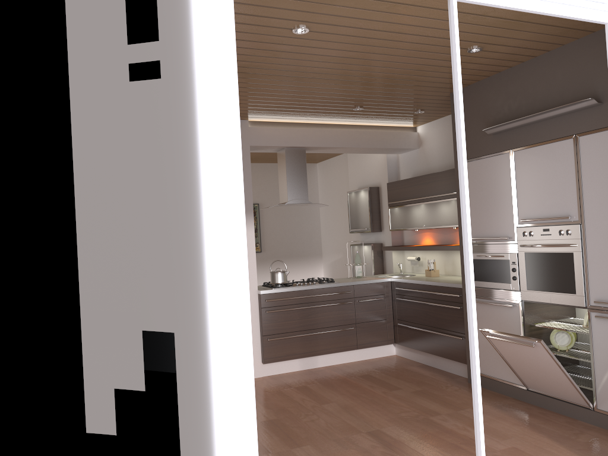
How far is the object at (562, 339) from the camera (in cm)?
414.8
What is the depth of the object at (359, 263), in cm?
635.8
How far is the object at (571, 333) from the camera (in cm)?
422.9
